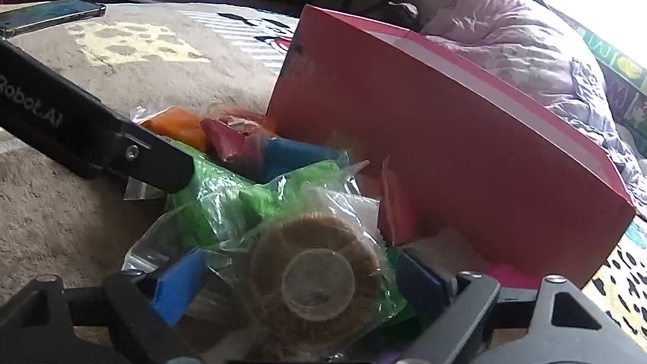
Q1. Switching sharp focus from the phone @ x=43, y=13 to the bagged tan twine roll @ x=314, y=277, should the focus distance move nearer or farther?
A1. nearer

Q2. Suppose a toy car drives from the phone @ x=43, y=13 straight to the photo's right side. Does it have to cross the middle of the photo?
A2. yes

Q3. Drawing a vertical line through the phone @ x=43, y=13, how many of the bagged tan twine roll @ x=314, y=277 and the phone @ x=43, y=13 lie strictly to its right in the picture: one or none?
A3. one

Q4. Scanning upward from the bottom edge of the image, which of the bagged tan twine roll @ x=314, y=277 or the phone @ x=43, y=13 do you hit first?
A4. the bagged tan twine roll

